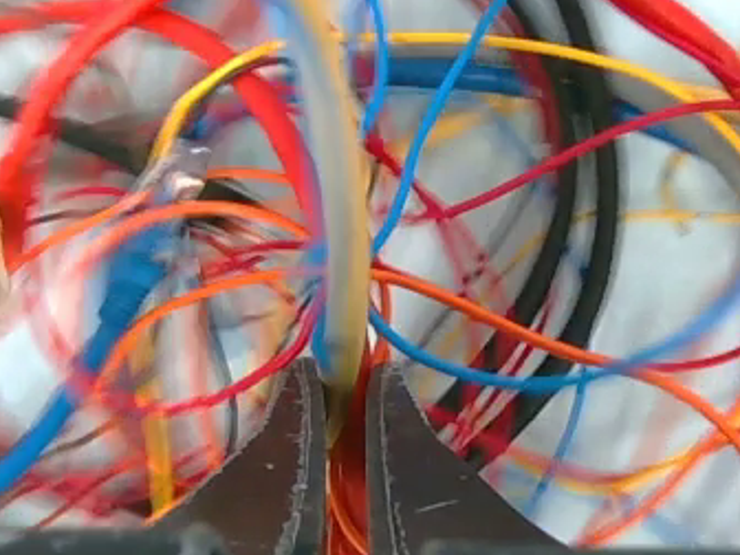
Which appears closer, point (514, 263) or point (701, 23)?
point (701, 23)

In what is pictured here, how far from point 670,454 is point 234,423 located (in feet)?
0.343

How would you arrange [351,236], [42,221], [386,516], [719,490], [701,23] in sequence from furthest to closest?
[42,221], [719,490], [701,23], [351,236], [386,516]

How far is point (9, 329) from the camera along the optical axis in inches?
9.54

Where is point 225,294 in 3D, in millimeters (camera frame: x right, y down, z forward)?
(-37, 4, 220)

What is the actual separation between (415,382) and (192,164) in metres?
0.076

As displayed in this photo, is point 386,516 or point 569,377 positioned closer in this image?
point 386,516

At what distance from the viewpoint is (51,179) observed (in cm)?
22.8

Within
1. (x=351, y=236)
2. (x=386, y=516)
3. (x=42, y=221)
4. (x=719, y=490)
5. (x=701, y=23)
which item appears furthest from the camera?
(x=42, y=221)

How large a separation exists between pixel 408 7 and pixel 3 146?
122 millimetres

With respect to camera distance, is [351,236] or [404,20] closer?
[351,236]

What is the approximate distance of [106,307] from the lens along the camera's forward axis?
0.211 meters

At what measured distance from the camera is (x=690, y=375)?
193mm

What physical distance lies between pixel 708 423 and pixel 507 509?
4.90 inches

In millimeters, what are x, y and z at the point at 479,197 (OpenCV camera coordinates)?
(25, -19, 200)

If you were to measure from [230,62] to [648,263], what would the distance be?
0.106 metres

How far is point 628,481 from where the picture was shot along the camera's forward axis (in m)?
0.198

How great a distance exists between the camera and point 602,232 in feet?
0.612

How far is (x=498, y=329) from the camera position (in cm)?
19.4

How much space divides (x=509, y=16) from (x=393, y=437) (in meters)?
0.119

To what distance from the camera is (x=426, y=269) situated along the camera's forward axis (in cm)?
20.7

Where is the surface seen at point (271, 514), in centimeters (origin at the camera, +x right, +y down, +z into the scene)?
(-1.0, 2.3, 8.3)

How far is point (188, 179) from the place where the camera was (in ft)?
0.680
